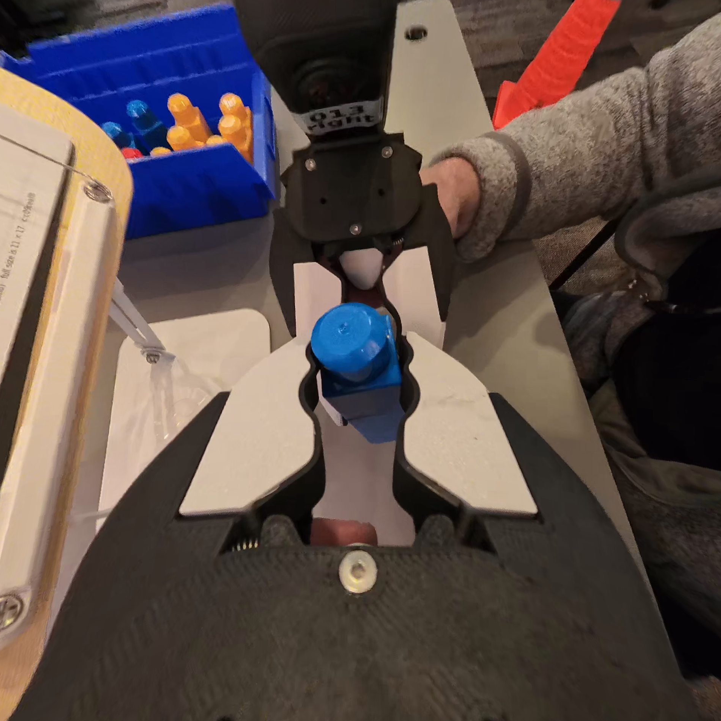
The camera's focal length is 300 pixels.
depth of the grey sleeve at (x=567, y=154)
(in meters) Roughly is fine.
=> 0.26 meters.
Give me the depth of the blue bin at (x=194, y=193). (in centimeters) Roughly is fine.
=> 32 centimeters.
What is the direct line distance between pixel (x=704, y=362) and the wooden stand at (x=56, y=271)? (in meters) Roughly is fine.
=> 0.45 meters.
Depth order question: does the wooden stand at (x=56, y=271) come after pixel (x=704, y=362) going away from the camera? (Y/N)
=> N.
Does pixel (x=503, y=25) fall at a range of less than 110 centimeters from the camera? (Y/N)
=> N.
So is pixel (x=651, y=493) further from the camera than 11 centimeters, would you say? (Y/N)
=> Y.
